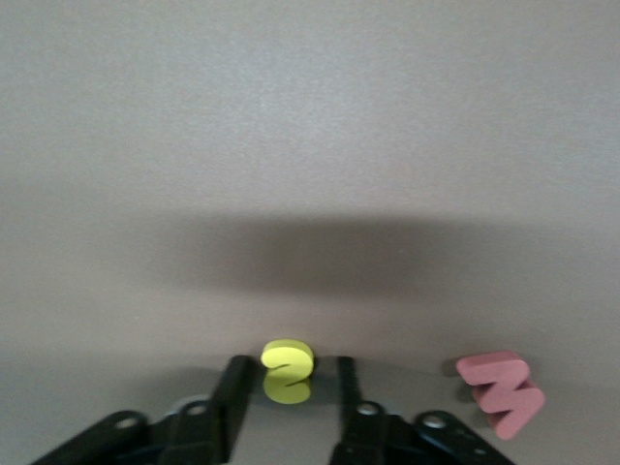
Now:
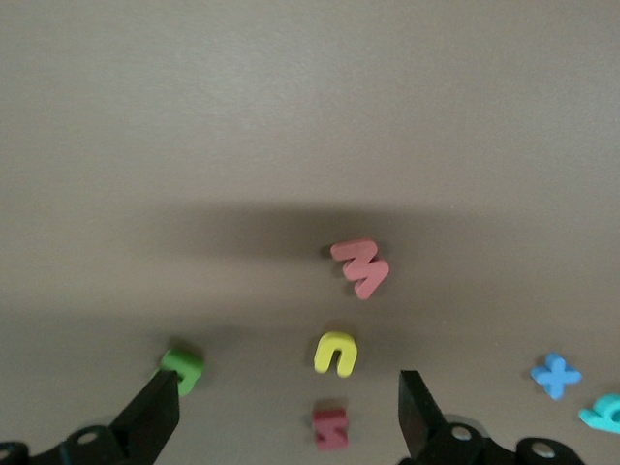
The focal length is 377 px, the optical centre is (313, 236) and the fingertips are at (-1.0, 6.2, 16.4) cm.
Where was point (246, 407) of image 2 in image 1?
out of view
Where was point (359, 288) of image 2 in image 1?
[502, 426]
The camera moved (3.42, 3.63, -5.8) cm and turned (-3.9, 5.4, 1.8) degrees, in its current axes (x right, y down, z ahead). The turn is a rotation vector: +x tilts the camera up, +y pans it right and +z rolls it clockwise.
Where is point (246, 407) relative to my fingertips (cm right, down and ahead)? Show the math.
In image 1: out of view, so can't triangulate
Estimated depth ≈ 23.6 cm
Right of the camera = (x - centre x) × depth / focal length = (246 - 313) × 23.6 / 377 = -4.2 cm
Down from the camera = (y - centre y) × depth / focal length = (407 - 236) × 23.6 / 377 = 10.7 cm
From the fingertips = (right, down, depth) - fingertips = (-4.2, 10.7, 23.6) - (-1.0, 6.2, 16.4) = (-3.2, 4.5, 7.2) cm
Between the fingers? no
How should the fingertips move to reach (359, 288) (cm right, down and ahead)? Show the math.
In image 1: (502, 426)
Lens distortion: small
With the camera's turn undone = (502, 426) rotated by (3.9, -5.4, -1.8) degrees = (460, 383)
Shift in x = 460 - 359 = 101 px
Pixels from centre = 460 - 313 = 147 px
Depth = (focal length × move right - pixels from centre × move ahead) / shift = (377 × 3.42 - 147 × (-5.8)) / 101 = (1289.34 - (-852.6)) / 101 = 2141.94 / 101 = 21.2 cm
Right of the camera = (x - centre x) × depth / focal length = (359 - 313) × 21.2 / 377 = 2.6 cm
Down from the camera = (y - centre y) × depth / focal length = (288 - 236) × 21.2 / 377 = 2.9 cm
From the fingertips = (right, down, depth) - fingertips = (2.6, 2.9, 21.2) - (-1.0, 6.2, 16.4) = (3.6, -3.3, 4.8) cm
Between the fingers? no
